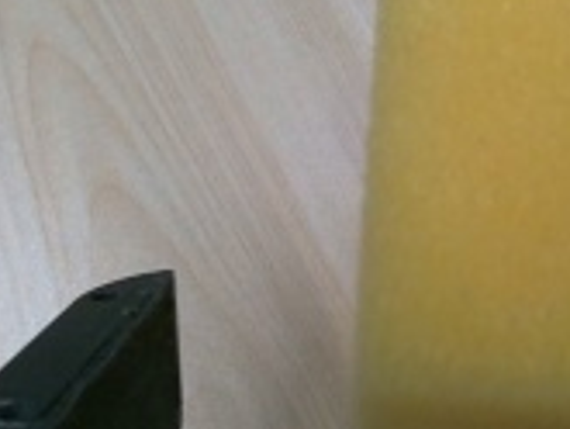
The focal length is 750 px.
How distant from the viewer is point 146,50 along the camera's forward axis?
18.6cm

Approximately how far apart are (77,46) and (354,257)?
85 mm

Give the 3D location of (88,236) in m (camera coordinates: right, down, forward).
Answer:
(-0.041, 0.005, 0.166)

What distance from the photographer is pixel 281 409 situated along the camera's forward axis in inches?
5.76

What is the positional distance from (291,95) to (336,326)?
57 millimetres

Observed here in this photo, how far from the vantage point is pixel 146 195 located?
0.555 ft

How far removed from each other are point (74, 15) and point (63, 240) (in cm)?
6.0

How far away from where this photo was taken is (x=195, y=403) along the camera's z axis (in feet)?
0.488

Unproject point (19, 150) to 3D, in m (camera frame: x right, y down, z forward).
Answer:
(-0.059, -0.014, 0.177)

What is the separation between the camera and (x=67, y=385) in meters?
0.072

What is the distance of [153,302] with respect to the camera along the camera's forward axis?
0.091 metres

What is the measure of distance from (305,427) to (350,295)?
0.028 m

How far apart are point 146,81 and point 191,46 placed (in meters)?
0.014

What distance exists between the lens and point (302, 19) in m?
0.186

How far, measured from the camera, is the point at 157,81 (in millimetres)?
182

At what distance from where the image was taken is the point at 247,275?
0.159 m

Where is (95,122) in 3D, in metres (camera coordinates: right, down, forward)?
(-0.042, -0.020, 0.178)
